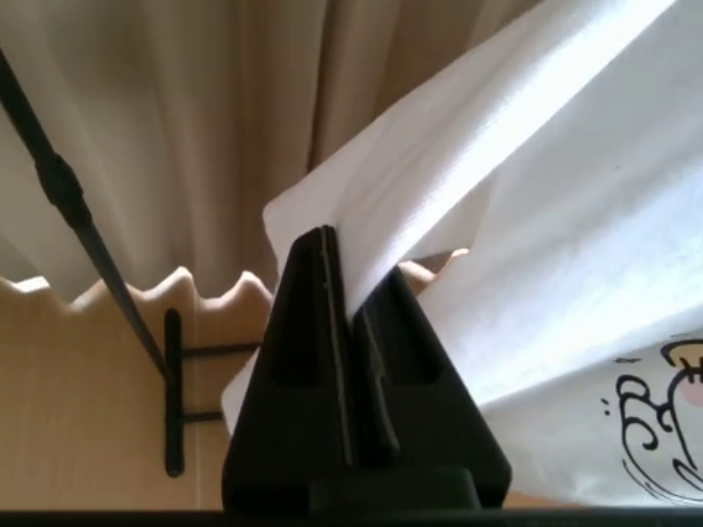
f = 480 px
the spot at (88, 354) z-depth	117.7 centimetres
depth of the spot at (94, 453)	106.9 centimetres
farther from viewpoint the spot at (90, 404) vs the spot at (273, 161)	the spot at (90, 404)
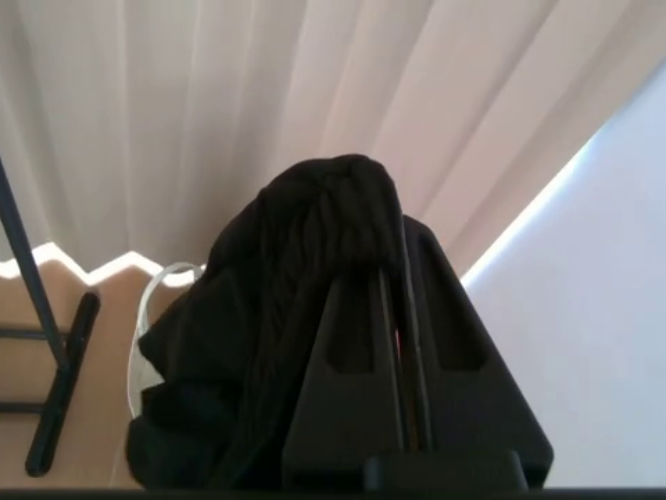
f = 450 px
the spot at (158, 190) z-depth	100.8 centimetres
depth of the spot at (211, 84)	79.2 centimetres
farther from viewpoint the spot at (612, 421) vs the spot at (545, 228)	the spot at (545, 228)
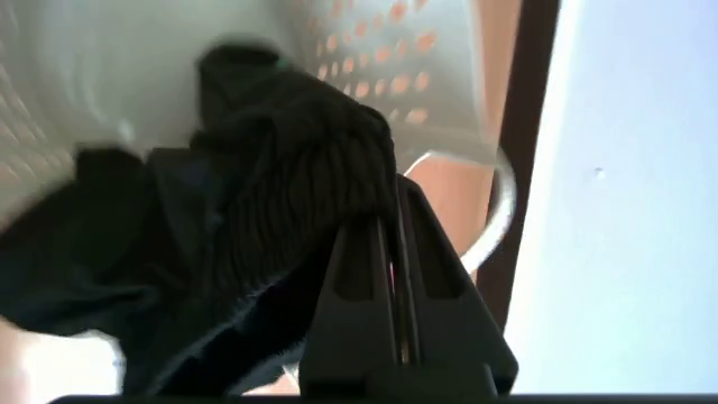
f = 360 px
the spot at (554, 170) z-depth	68.9 centimetres
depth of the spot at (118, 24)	45.4 centimetres
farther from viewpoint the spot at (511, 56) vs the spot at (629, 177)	the spot at (511, 56)
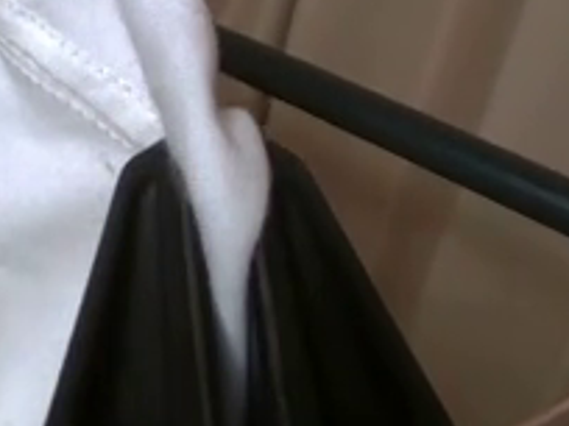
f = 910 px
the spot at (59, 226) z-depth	13.8 centimetres
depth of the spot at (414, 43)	72.2 centimetres
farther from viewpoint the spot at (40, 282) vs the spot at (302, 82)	the spot at (302, 82)
